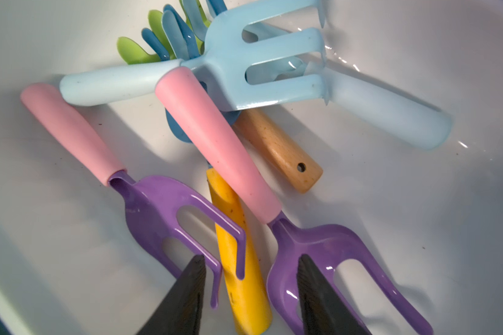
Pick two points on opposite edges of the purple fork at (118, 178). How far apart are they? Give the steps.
Physical span ~ 19.2 cm
Edge pixels: (20, 97), (240, 279)
Span in pixels = sqrt((240 - 20)**2 + (279 - 97)**2) = 286 px
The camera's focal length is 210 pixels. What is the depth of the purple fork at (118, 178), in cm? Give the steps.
Distance = focal length * physical span / span in pixels = 210 * 19.2 / 286 = 14.1 cm
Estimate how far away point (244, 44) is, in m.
0.131
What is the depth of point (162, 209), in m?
0.138
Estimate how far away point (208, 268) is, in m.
0.142
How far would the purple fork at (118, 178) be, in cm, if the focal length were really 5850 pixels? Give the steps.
Distance = focal length * physical span / span in pixels = 5850 * 19.2 / 286 = 392.7 cm
